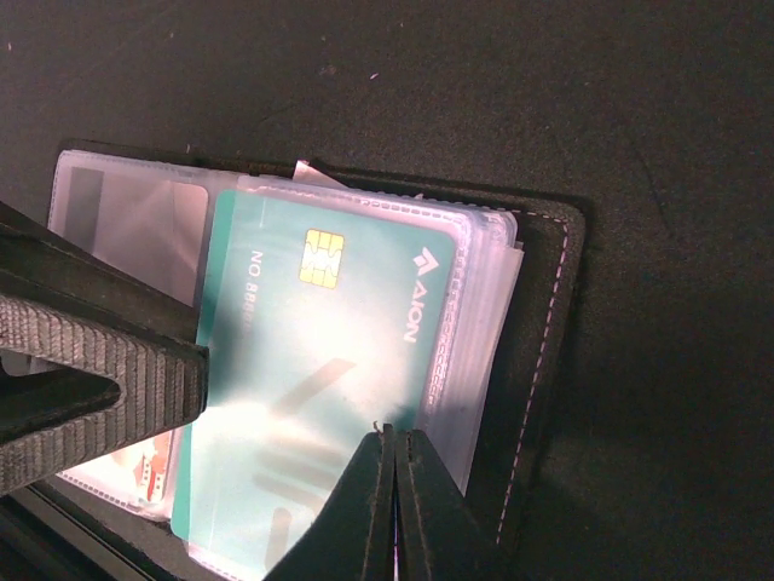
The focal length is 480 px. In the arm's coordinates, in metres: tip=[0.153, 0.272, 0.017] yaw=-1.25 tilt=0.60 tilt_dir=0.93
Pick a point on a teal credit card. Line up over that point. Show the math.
Teal credit card: pixel (323, 301)
Where the gripper would land: (414, 441)
Error right in the picture ≈ -0.015 m
Error up in the picture ≈ 0.031 m
Picture right, in the arm's axes = (cos(yaw), sin(yaw)) = (cos(-1.25), sin(-1.25)) = (0.315, -0.949)
Picture up, in the arm's axes = (-sin(yaw), cos(yaw)) = (0.949, 0.315)
Move = error right × picture right + error up × picture up = -0.015 × (0.315, -0.949) + 0.031 × (0.949, 0.315) = (0.025, 0.024) m
Goal = tip + move = (0.153, 0.272) + (0.025, 0.024) = (0.178, 0.296) m
Length of the move = √(0.025² + 0.024²) = 0.035 m
Lined up before the move (within 0.02 m)? 0.035 ≥ 0.02, so no
